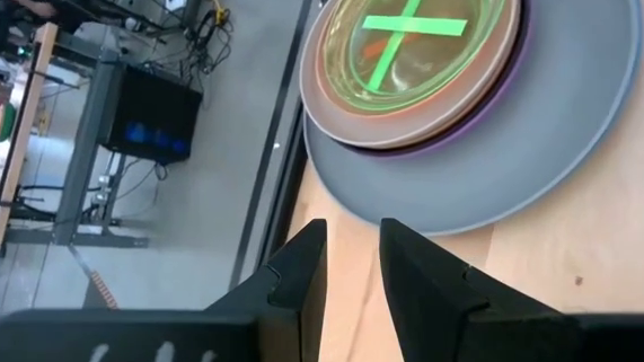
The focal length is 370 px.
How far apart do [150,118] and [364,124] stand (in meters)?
2.275

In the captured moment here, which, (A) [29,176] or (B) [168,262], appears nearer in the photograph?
(B) [168,262]

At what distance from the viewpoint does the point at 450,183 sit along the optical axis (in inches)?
10.99

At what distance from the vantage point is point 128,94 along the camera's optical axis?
2.138m

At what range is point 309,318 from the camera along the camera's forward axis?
0.068m

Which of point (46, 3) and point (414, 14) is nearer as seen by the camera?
point (414, 14)

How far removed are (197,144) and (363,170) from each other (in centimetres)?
225.9

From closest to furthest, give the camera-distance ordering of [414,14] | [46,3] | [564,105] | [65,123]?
[564,105], [414,14], [46,3], [65,123]

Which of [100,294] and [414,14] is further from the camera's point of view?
[100,294]

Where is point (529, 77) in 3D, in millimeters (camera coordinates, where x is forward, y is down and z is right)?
(256, -73, 146)

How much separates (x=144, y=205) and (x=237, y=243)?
1.234 meters

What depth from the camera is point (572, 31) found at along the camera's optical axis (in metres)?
0.242

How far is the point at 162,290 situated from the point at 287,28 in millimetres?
1804

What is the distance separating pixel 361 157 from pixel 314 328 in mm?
266

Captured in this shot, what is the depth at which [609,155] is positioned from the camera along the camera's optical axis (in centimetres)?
22.5

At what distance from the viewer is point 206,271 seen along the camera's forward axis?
2.085 m

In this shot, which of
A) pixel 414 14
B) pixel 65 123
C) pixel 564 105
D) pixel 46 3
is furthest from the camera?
pixel 65 123

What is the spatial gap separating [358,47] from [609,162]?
20.7cm

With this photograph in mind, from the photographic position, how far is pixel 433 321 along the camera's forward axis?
0.070 metres

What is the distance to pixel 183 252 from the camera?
228.7 cm

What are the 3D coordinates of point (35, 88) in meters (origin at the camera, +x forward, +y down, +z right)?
(2.021, -0.521, -1.615)

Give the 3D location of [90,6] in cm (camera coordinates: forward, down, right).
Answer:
(245.1, -119.6, -158.3)

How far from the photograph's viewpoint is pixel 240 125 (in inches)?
83.29
